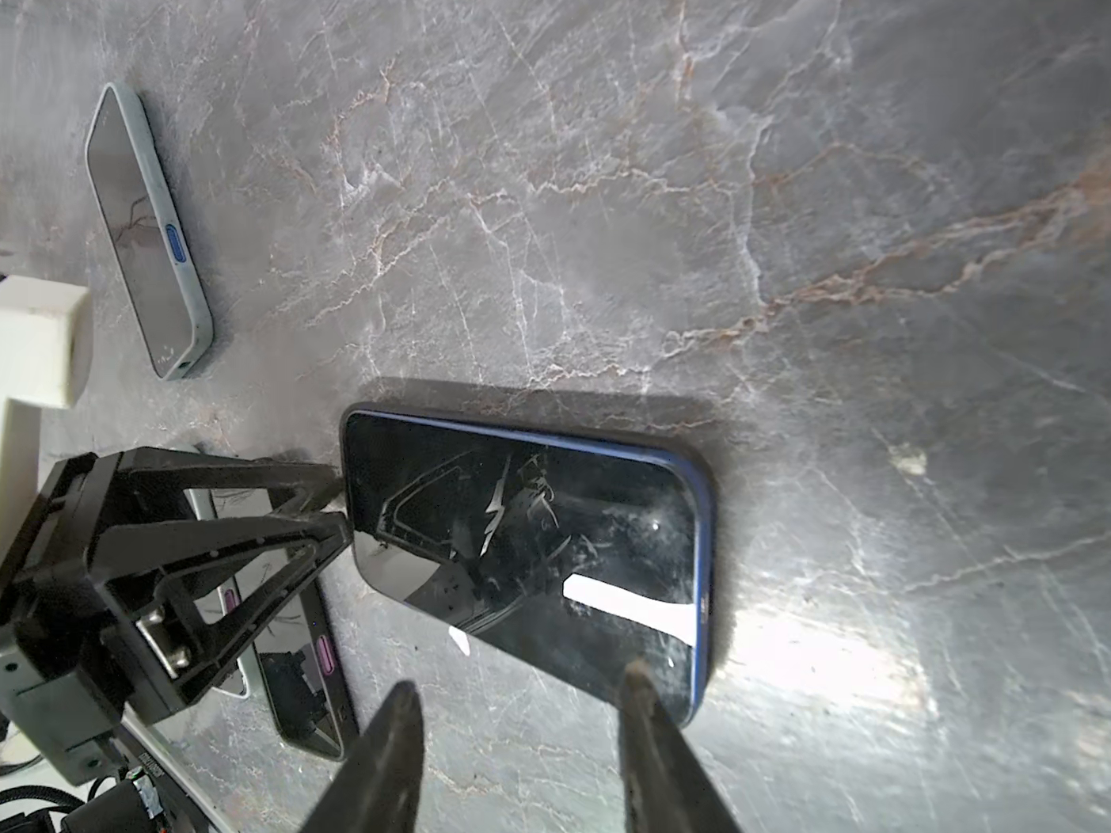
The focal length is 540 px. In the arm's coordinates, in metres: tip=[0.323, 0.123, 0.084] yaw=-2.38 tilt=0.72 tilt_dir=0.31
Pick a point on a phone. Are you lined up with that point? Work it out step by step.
Phone: at (156, 262)
Spot straight below the gripper: (662, 568)
Gap right in the image ~ -0.298 m
Gap up in the image ~ 0.088 m
Image right, in the arm's axes = (cos(yaw), sin(yaw)) = (cos(-2.38), sin(-2.38)) = (-0.724, -0.690)
Image up, in the arm's axes = (-sin(yaw), cos(yaw)) = (0.690, -0.724)
Move = gap right * image right + gap up * image up = -0.298 * (-0.724, -0.690) + 0.088 * (0.690, -0.724) = (0.276, 0.142) m
Goal = tip + move = (0.323, 0.123) + (0.276, 0.142) = (0.599, 0.265) m
Length of the move = sqrt(0.276**2 + 0.142**2) = 0.310 m
Lined up (within 0.02 m)? 0.310 >= 0.02, so no
